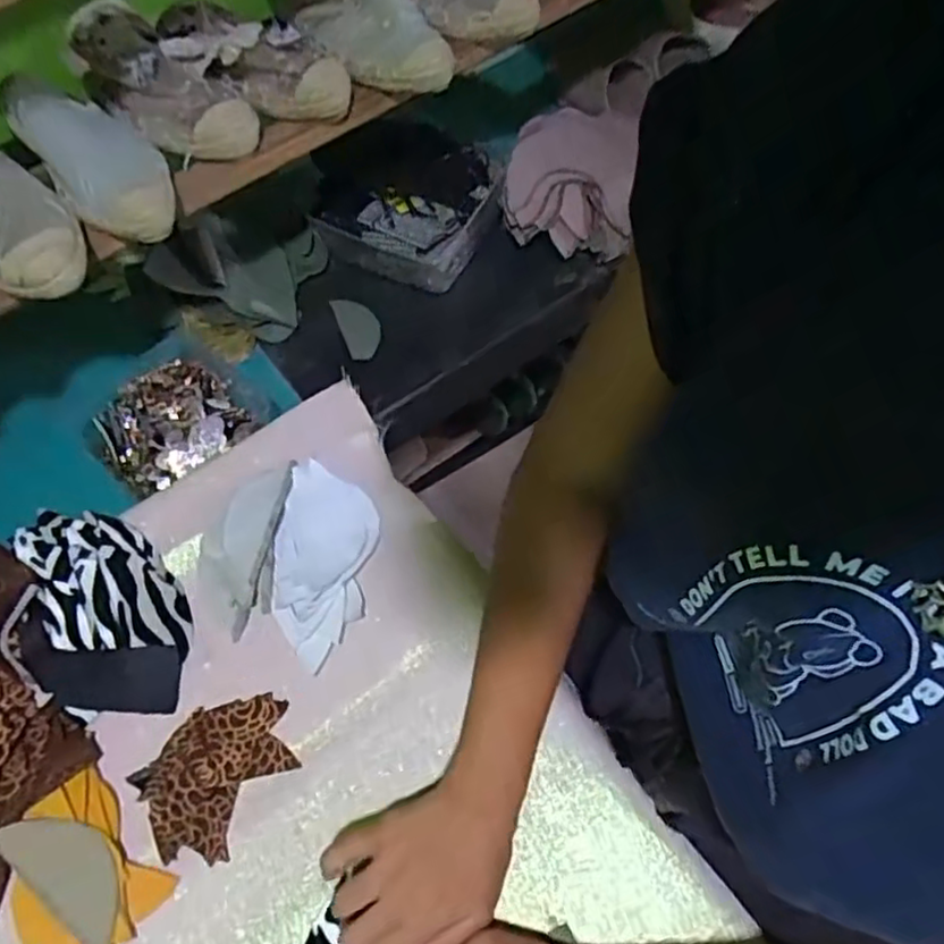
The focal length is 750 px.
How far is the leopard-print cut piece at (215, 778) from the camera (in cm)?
50.9
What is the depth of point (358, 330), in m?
0.825
